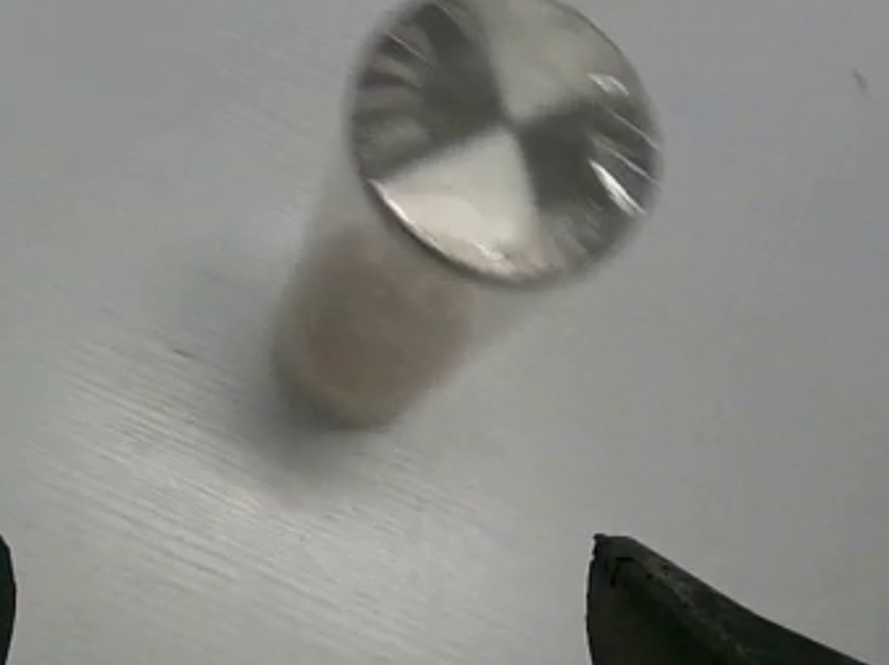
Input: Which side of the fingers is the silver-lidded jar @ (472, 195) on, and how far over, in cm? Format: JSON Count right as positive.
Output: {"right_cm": 3.4}
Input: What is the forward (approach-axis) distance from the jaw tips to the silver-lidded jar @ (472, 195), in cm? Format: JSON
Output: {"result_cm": 9.3}
